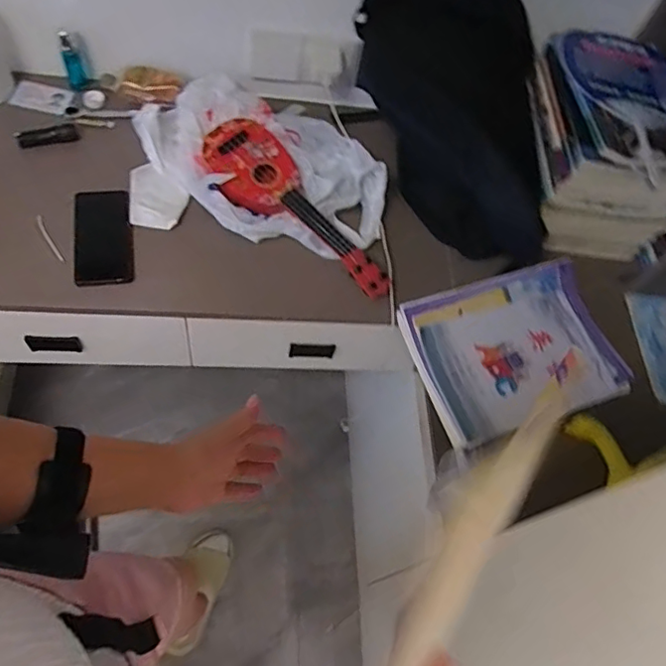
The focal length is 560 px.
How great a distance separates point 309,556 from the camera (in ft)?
4.736

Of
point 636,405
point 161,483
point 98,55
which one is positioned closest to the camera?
point 161,483

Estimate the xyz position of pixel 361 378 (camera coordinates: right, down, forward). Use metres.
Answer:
(0.078, 0.125, 1.527)

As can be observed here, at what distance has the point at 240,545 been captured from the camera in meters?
1.417

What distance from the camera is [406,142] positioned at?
0.850 meters

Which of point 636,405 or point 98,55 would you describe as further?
point 98,55

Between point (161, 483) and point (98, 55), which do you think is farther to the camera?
point (98, 55)

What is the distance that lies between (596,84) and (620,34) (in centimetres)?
14.1

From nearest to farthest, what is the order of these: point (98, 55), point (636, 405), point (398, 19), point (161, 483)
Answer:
1. point (161, 483)
2. point (398, 19)
3. point (636, 405)
4. point (98, 55)

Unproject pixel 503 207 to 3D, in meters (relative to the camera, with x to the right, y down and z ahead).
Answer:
(0.263, -0.192, 0.868)

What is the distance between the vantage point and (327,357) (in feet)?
3.031

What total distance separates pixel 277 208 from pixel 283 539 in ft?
3.002

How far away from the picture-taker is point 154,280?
0.824 metres

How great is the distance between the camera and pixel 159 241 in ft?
2.762

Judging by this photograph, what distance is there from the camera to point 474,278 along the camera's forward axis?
0.883 m

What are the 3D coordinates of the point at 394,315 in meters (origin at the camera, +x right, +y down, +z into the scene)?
(0.091, -0.026, 0.835)

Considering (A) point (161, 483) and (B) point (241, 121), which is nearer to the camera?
(A) point (161, 483)

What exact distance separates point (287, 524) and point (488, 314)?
0.885m

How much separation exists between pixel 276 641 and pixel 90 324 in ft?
2.966

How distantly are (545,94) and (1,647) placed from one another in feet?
3.207

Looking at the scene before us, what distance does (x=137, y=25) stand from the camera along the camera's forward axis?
0.887 m

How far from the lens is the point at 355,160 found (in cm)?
87.6

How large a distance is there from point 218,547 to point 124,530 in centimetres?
24.8
